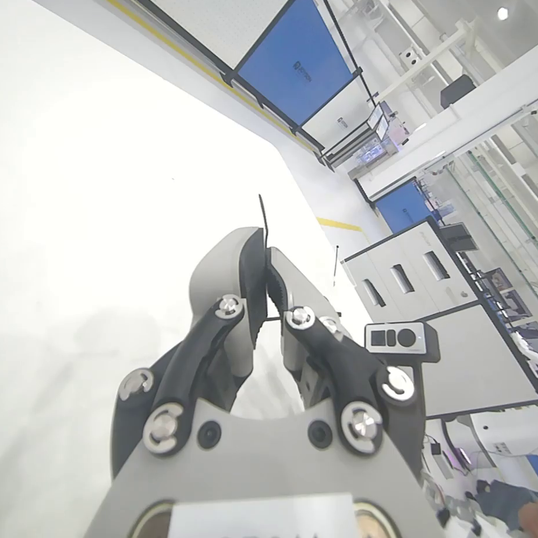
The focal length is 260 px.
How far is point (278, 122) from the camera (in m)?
3.114
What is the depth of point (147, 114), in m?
0.354
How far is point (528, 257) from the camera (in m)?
4.054
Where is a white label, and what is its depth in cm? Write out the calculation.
Pixel: (304, 515)
Edges: (172, 515), (354, 515)
Apparent span = 354 - 172 = 182 px
Actual span ≈ 3.4 cm
Depth = focal length × actual span / apparent span = 260 × 3.4 / 182 = 4.9 cm
